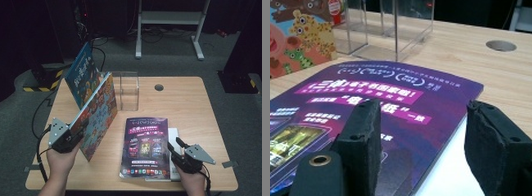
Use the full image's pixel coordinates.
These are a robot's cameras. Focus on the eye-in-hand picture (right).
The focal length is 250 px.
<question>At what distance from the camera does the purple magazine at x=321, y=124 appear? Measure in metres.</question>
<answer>0.184</answer>
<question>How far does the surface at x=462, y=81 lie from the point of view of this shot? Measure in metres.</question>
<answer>0.235</answer>
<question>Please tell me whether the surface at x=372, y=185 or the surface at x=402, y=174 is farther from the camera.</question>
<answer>surface at x=402, y=174</answer>
